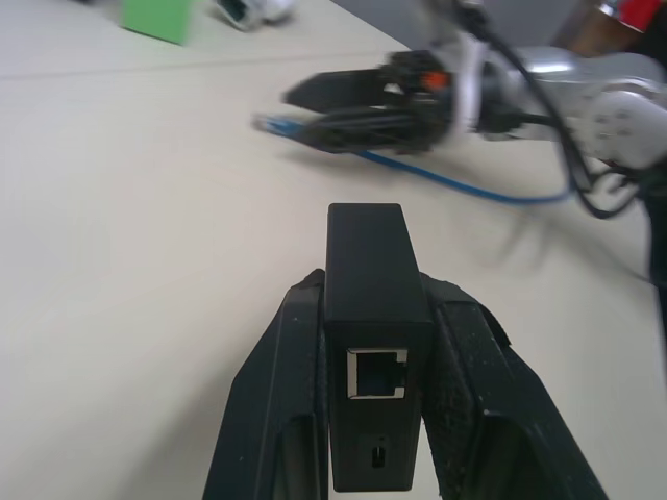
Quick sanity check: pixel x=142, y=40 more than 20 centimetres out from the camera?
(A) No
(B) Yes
(B)

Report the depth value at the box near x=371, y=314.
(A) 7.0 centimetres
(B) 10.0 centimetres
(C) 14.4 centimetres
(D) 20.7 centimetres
(A)

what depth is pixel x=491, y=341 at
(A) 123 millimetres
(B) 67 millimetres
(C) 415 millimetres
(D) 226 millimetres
(B)

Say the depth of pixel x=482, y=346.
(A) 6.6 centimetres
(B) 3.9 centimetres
(A)

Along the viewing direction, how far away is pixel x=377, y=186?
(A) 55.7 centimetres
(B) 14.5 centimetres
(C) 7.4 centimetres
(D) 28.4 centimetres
(D)

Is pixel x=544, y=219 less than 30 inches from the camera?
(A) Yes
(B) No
(A)

